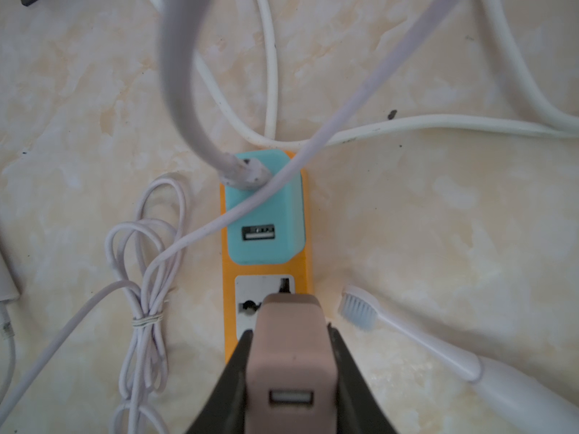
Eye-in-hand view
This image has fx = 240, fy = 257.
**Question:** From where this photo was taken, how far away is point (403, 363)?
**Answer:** In this image, the depth of point (403, 363) is roughly 5.8 inches.

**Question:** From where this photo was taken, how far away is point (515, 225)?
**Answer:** The image puts point (515, 225) at a depth of 5.4 inches.

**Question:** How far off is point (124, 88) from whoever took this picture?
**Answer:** Looking through the camera, point (124, 88) is about 7.3 inches away.

